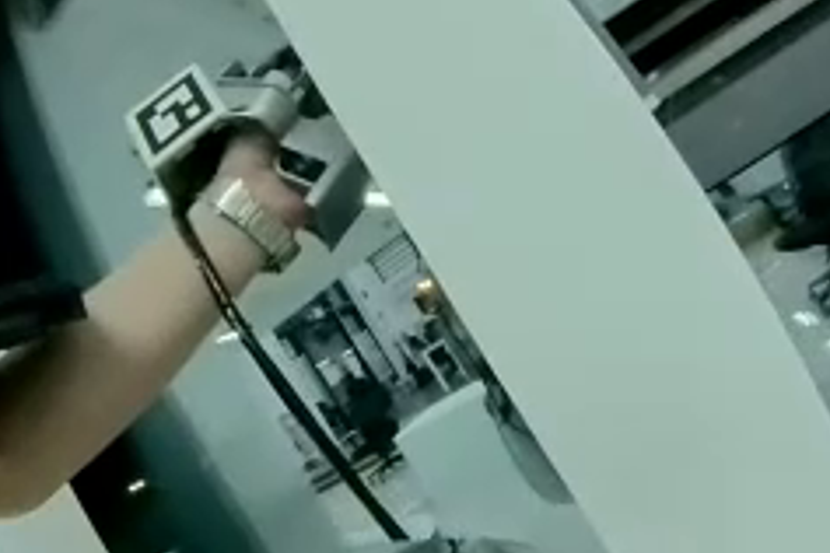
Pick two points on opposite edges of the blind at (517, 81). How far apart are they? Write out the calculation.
Physical size ≈ 9.2 cm
Opposite edges: (370, 174), (598, 31)
Apparent size = √((598 − 370)² + (174 − 31)²) = 269 px
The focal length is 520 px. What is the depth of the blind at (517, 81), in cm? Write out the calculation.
Distance = focal length × physical size / apparent size = 520 × 9.2 / 269 = 17.8 cm
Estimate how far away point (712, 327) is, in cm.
15.4
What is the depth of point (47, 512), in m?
0.595
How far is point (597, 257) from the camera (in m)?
0.164
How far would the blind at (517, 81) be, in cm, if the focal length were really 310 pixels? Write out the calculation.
Distance = focal length × physical size / apparent size = 310 × 9.2 / 269 = 10.6 cm
